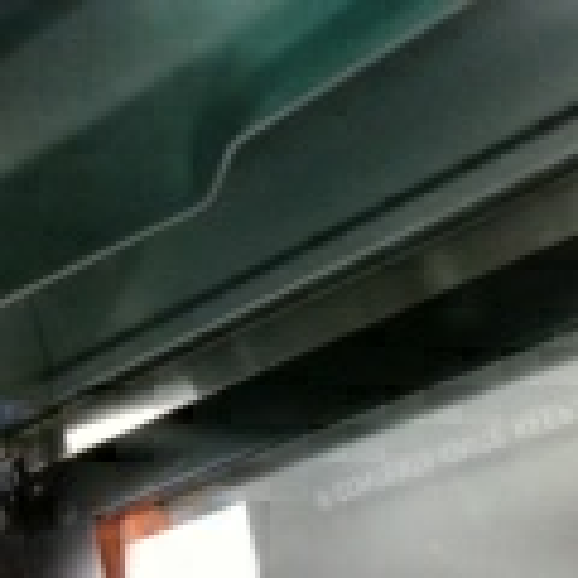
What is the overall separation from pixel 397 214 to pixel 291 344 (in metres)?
0.038

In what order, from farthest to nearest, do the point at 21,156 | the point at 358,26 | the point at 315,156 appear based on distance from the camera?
1. the point at 315,156
2. the point at 21,156
3. the point at 358,26

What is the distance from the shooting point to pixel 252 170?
0.553ft

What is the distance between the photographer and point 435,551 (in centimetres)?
17.4

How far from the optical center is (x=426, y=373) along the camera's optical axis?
153 mm

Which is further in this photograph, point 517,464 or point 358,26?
point 517,464

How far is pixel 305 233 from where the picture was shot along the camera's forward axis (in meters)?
0.164

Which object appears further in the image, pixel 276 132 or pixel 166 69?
pixel 276 132

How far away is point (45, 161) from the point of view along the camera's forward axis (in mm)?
125

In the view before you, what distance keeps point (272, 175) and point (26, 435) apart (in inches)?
3.72

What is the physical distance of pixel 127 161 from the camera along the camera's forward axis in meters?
0.117

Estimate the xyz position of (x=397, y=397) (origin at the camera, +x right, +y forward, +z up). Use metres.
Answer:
(0.018, 0.155, -0.018)

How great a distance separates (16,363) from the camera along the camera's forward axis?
179mm

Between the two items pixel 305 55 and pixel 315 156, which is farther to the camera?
pixel 315 156

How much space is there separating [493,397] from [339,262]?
48mm

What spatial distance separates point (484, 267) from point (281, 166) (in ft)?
0.168

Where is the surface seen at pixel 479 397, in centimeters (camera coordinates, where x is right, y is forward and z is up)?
(3.9, 17.0, -2.0)

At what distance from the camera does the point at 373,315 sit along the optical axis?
0.518 ft

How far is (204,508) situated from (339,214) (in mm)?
89

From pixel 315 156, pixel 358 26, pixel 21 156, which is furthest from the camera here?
pixel 315 156

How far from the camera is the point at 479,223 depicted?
15.0 centimetres

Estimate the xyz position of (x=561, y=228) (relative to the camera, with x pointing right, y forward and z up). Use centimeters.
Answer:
(4.9, 14.4, 1.6)
